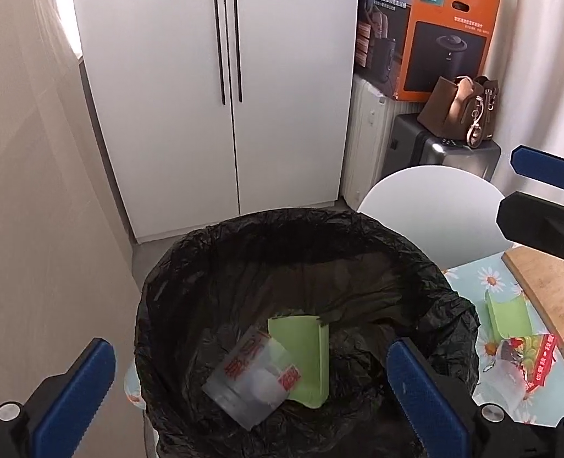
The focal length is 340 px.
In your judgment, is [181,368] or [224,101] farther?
[224,101]

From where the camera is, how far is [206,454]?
154mm

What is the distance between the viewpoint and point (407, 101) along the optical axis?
114.6cm

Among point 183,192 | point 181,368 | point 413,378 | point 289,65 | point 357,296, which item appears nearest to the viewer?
point 413,378

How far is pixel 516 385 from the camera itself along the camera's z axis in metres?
0.344

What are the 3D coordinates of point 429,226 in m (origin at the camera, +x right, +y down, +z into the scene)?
(0.272, -0.007, 0.583)

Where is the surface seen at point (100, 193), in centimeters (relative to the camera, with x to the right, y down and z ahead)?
(-59.7, -12.5, 100.7)

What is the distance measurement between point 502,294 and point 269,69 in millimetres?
1043

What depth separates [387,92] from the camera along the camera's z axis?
1113 mm

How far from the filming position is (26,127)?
1.611ft

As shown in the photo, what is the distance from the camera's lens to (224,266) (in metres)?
0.312

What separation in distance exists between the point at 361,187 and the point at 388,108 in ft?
1.364

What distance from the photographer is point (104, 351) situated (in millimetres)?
92

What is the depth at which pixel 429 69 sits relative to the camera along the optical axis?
101.9 centimetres

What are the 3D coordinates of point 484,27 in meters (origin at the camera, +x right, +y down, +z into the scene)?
(0.765, -0.747, 0.922)

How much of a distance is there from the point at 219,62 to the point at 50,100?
619mm

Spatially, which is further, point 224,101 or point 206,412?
point 224,101

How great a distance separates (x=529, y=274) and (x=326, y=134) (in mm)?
1077

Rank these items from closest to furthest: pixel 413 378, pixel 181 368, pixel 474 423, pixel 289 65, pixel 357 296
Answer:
pixel 474 423 < pixel 413 378 < pixel 181 368 < pixel 357 296 < pixel 289 65

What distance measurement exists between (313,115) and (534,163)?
4.057ft

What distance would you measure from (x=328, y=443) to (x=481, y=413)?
269mm

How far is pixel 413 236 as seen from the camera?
1.897 ft

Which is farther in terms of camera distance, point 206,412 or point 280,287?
point 280,287
